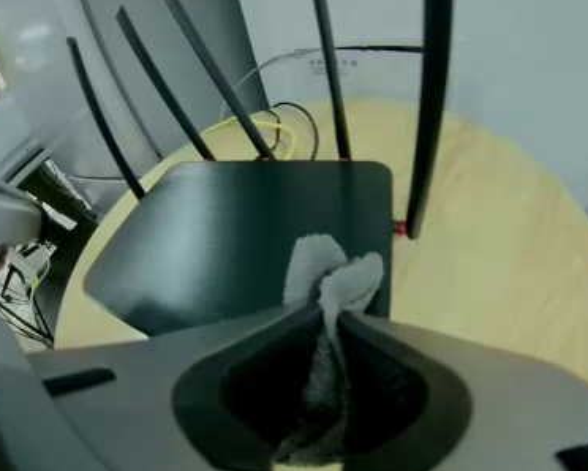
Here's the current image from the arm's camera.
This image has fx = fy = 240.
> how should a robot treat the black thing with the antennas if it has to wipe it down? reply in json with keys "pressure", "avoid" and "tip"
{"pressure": "light", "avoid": "bending the antennas or tugging the cables", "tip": "wipe the flat top with a dry, soft material in slow strokes"}
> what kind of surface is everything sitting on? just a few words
a light wood tabletop with a rounded edge
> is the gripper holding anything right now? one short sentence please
yes, it's pinching a crumpled grey cloth between its fingers.
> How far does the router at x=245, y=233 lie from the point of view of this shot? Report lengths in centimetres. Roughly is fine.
18 cm
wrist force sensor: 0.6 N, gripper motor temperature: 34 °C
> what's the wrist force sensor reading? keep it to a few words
0.6 N
